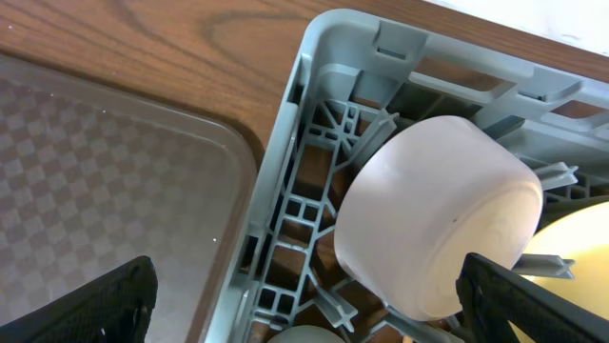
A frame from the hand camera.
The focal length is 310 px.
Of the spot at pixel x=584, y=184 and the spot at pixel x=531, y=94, the spot at pixel x=531, y=94 is higher.
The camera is 24.8 centimetres above the tabletop.
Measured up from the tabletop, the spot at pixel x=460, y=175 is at 12.1 centimetres.
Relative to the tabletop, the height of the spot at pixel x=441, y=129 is 11.2 centimetres.
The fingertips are 14.8 centimetres off the tabletop.
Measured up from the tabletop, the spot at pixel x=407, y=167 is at 11.1 centimetres.
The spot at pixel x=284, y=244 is 1.7 centimetres above the tabletop.
